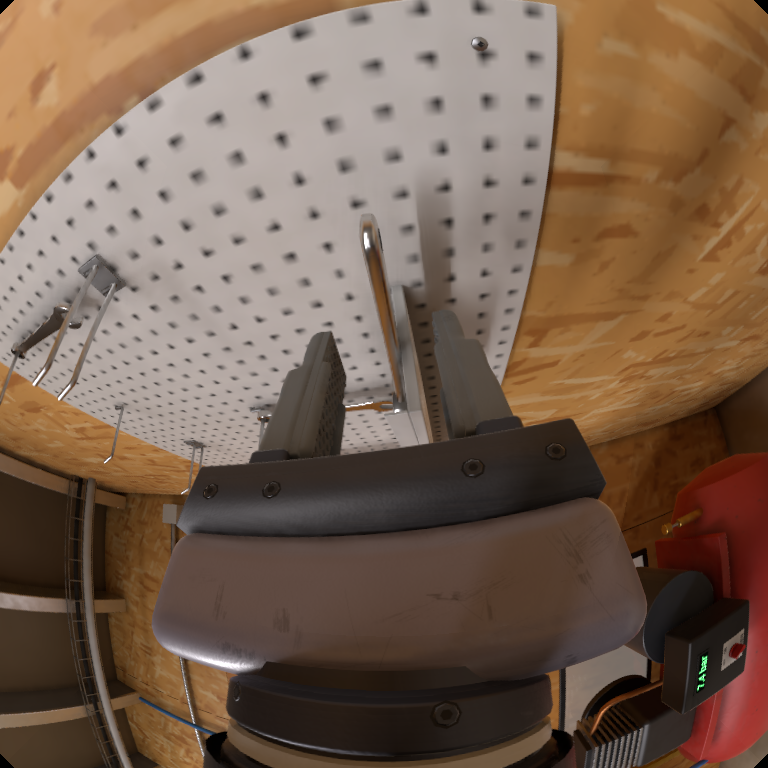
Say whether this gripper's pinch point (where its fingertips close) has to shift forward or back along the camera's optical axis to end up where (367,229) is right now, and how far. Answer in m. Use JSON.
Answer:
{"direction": "back", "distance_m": 0.035}

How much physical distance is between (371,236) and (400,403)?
0.140 m

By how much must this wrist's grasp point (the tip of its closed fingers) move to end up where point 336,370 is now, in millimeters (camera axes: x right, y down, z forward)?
(-23, 12, -8)

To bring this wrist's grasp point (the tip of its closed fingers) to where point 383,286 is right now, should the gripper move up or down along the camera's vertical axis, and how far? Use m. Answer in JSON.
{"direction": "up", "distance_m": 0.026}

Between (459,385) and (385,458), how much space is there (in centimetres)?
4.1

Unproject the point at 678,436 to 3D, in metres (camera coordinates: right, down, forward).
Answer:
(1.217, 0.217, 0.922)

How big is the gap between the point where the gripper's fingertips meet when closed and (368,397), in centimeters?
24.1

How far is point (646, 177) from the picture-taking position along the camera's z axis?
149 millimetres

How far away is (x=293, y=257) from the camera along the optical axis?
0.191 meters

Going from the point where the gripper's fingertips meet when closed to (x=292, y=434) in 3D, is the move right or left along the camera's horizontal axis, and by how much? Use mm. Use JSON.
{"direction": "left", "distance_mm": 29}

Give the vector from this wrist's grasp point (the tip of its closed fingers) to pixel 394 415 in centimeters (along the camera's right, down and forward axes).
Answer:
(0.5, 3.6, 2.9)

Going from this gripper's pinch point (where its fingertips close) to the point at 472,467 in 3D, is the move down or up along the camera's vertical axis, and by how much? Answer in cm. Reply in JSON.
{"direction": "down", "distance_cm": 3.4}

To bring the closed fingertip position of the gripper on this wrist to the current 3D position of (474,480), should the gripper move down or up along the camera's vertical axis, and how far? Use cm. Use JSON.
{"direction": "down", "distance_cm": 3.6}

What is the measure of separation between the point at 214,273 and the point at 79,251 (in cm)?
11.1

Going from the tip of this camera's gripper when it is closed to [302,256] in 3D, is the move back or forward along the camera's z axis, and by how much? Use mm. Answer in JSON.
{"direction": "forward", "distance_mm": 39}

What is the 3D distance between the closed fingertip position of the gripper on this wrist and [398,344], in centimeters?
3.8

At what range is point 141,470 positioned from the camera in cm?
80.6

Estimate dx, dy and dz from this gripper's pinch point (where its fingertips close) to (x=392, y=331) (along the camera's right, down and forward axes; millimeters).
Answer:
(3, -10, 18)

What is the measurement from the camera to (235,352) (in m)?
0.277

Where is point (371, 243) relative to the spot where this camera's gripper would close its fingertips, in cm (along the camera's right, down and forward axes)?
(-0.6, -3.8, -3.3)
